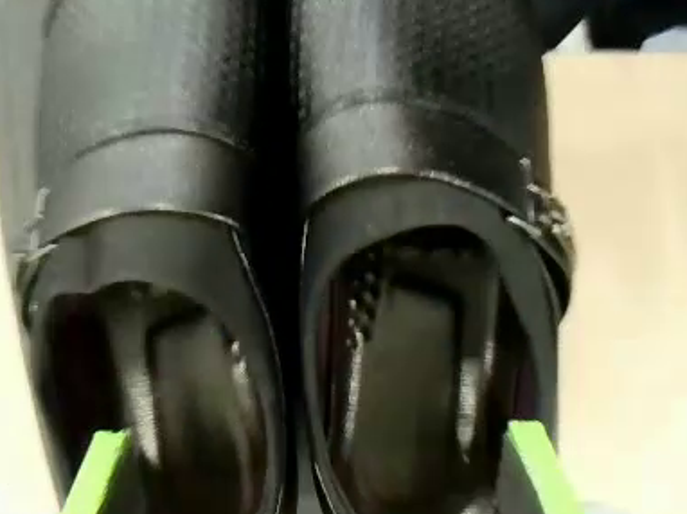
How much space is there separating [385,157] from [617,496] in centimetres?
25.8

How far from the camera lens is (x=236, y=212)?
0.153 meters

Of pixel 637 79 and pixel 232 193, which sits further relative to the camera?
pixel 637 79

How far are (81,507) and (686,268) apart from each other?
32.6 cm

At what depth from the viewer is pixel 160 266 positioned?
140 mm

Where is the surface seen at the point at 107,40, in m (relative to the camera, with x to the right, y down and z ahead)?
(-0.065, -0.060, 0.165)

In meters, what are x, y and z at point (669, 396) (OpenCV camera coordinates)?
(0.176, 0.074, 0.316)

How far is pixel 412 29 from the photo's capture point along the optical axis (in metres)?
0.161

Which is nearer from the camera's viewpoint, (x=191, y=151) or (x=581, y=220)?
(x=191, y=151)

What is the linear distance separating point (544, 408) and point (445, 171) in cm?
6.6

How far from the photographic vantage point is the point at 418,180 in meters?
0.143

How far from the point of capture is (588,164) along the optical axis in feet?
1.088

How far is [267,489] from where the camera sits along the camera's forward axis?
16.0cm

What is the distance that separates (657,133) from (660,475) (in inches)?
7.45

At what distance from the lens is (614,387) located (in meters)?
0.316

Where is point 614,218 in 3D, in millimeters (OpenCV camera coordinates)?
(145, -21, 328)

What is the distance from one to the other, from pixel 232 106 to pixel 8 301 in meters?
0.233

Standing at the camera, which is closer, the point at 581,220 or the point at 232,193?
the point at 232,193

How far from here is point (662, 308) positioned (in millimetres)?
323

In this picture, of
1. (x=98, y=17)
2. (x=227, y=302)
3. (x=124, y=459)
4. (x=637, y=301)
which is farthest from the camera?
(x=637, y=301)

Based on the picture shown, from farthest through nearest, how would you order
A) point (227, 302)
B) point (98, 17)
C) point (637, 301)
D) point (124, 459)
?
point (637, 301) > point (98, 17) > point (227, 302) > point (124, 459)

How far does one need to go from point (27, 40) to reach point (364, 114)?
0.146 meters

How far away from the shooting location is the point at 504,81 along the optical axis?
16.7 cm
